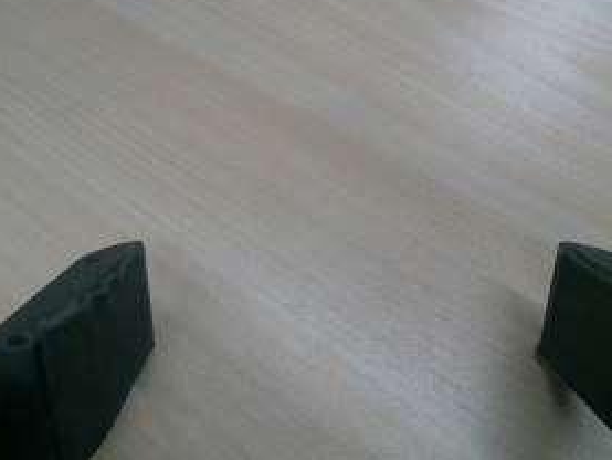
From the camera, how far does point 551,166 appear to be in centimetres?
12.6

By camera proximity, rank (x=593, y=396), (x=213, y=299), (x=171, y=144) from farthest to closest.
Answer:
(x=171, y=144) → (x=213, y=299) → (x=593, y=396)

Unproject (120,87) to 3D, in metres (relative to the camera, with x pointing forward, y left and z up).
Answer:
(0.139, 0.054, 0.041)

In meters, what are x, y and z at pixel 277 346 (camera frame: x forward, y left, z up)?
(0.104, 0.006, -0.025)

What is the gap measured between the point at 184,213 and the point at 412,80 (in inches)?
2.98

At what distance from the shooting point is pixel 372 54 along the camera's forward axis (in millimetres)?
146

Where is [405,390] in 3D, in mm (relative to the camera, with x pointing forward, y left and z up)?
(99, -21, -33)

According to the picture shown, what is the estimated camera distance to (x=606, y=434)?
9.6 cm

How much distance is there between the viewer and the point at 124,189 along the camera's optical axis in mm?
122

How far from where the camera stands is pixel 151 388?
0.325 feet

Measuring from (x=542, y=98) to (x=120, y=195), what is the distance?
0.119 m

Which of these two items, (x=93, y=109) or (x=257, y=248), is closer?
(x=257, y=248)

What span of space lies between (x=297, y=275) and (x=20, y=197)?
73 millimetres

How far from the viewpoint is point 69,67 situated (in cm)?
14.2

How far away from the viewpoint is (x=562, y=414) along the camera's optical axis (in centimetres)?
9.7

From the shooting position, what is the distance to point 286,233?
11.7 centimetres

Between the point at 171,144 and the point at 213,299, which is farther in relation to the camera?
the point at 171,144

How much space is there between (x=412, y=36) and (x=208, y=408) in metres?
0.122

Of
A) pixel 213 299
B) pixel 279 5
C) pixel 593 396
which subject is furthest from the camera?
pixel 279 5

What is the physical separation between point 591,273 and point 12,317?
84 millimetres

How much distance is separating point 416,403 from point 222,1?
0.442ft

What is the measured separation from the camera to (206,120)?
13.3 cm

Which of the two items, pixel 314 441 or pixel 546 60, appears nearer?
pixel 314 441
